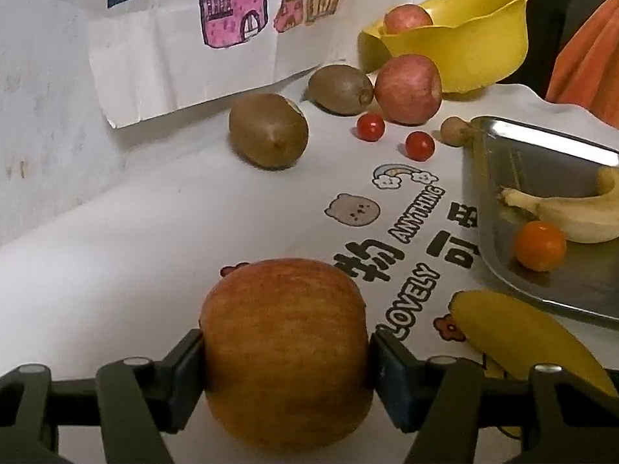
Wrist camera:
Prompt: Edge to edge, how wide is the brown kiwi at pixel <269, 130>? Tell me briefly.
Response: The brown kiwi at pixel <269, 130>: about 0.056 m.

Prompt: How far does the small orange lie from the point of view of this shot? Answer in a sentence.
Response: That's 0.258 m.

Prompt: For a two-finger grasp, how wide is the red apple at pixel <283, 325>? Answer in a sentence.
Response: It's about 0.046 m across.

